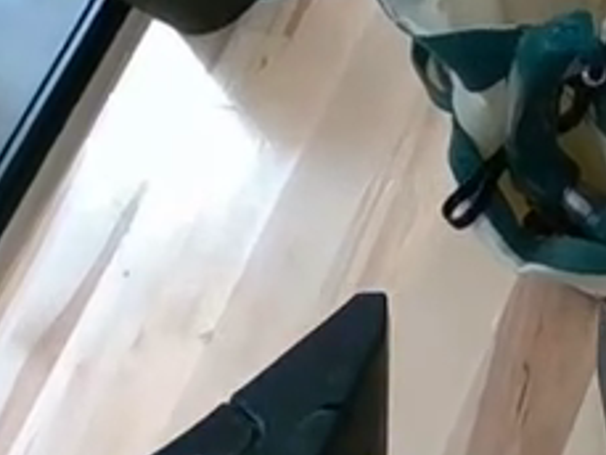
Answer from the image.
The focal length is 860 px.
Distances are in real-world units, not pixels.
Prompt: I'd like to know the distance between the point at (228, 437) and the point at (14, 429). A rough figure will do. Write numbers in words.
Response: Four hundred twenty-nine millimetres

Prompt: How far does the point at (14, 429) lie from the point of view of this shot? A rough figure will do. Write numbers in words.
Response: Four hundred sixty-five millimetres

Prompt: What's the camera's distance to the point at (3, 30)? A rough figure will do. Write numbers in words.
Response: Two thousand three hundred nineteen millimetres

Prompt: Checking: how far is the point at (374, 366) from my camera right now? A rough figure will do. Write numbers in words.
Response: Eighty-nine millimetres

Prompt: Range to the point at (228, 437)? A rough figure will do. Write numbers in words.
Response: Sixty-nine millimetres

